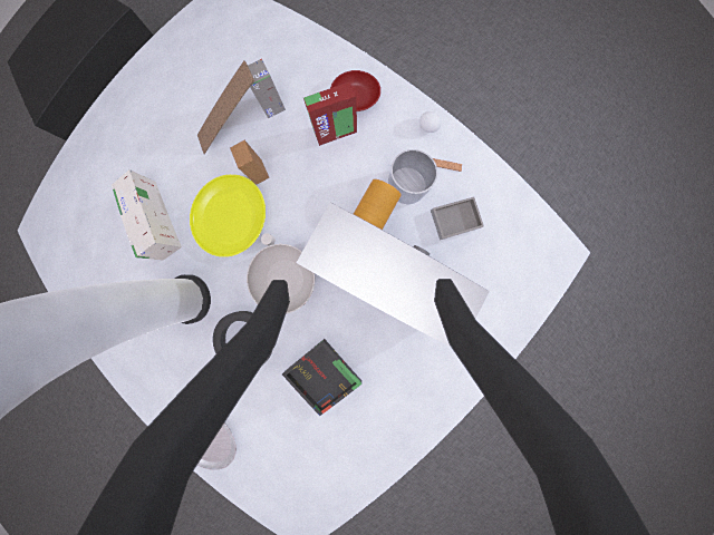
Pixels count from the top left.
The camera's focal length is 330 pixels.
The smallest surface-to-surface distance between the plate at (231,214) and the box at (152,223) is 3.7 cm.
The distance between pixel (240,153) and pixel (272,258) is 18.3 cm.
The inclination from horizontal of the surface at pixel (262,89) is 90 degrees.
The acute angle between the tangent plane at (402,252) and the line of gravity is 90 degrees.
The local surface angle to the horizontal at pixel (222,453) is 2 degrees.
